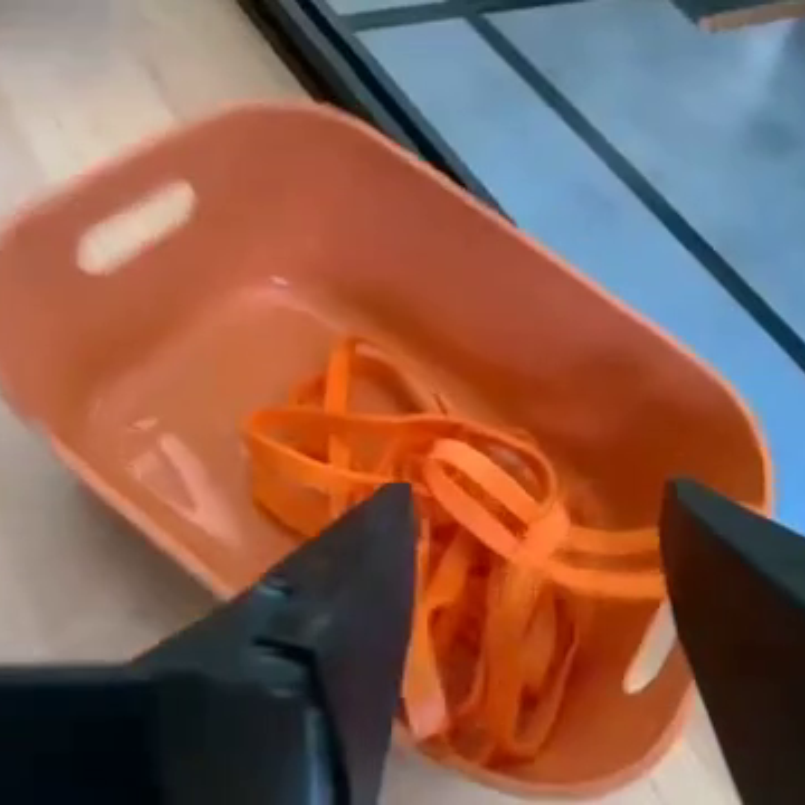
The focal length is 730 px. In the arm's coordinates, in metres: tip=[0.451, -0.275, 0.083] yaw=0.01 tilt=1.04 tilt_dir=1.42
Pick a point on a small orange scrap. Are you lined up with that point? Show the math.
Small orange scrap: pixel (519, 571)
Where the gripper would land if it went straight down: (435, 656)
Offset right in the picture ≈ 0.015 m
Offset up in the picture ≈ 0.014 m
Picture right, in the arm's axes = (cos(yaw), sin(yaw)) = (cos(0.01), sin(0.01)) = (1.000, 0.010)
Picture up, in the arm's axes = (-sin(yaw), cos(yaw)) = (-0.010, 1.000)
Move = offset right * picture right + offset up * picture up = 0.015 * (1.000, 0.010) + 0.014 * (-0.010, 1.000) = (0.015, 0.014) m
New position = tip + move = (0.451, -0.275) + (0.015, 0.014) = (0.466, -0.261) m
Length of the move = sqrt(0.015^2 + 0.014^2) = 0.021 m
Lined up (within 0.02 m)? 0.021 >= 0.02, so no
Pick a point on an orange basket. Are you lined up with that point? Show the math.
Orange basket: pixel (316, 244)
Where the gripper would land if it went straight down: (435, 656)
Offset right in the picture ≈ -0.040 m
Offset up in the picture ≈ 0.103 m
Picture right, in the arm's axes = (cos(yaw), sin(yaw)) = (cos(0.01), sin(0.01)) = (1.000, 0.010)
Picture up, in the arm's axes = (-sin(yaw), cos(yaw)) = (-0.010, 1.000)
Move = offset right * picture right + offset up * picture up = -0.040 * (1.000, 0.010) + 0.103 * (-0.010, 1.000) = (-0.041, 0.103) m
New position = tip + move = (0.451, -0.275) + (-0.041, 0.103) = (0.410, -0.172) m
Length of the move = sqrt((-0.041)^2 + 0.103^2) = 0.111 m
Lined up (within 0.02 m)? 0.111 >= 0.02, so no
